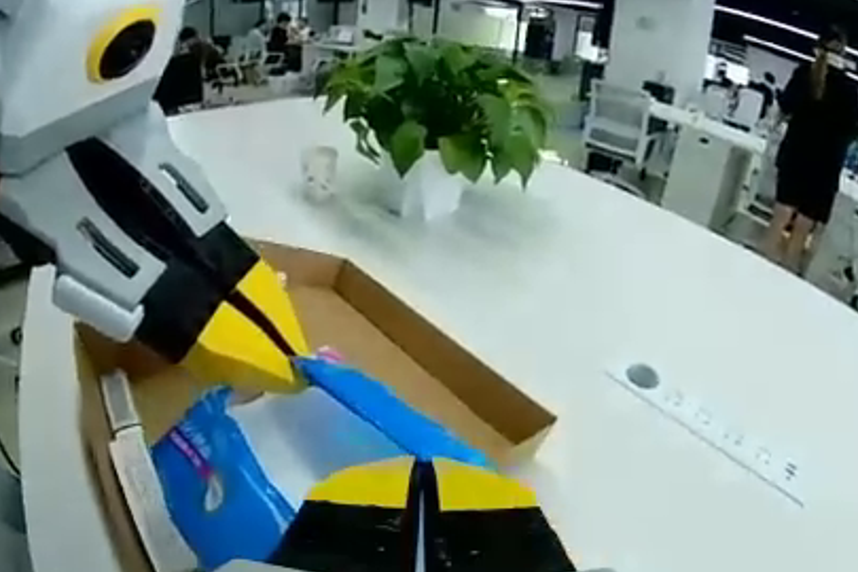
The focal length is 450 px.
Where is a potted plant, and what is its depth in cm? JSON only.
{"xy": [435, 111], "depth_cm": 62.1}
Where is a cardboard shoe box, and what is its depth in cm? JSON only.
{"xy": [350, 316], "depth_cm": 45.8}
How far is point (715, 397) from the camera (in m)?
0.412
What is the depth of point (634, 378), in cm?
44.4
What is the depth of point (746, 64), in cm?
476.0
